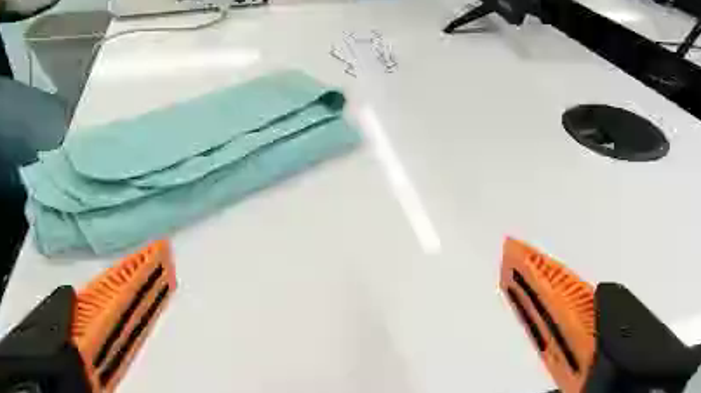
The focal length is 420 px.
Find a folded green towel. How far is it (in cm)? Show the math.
Location: (195, 159)
Opposite edges: (31, 213), (342, 110)
Size in the image = √((342 - 31)² + (213 - 110)²) = 328 px
Real size ≈ 25.1 cm
Depth = focal length · real size / size in the image = 420 · 25.1 / 328 = 32.1 cm
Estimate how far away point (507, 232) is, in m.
0.29
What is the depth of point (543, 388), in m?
0.21
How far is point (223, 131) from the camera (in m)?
0.35
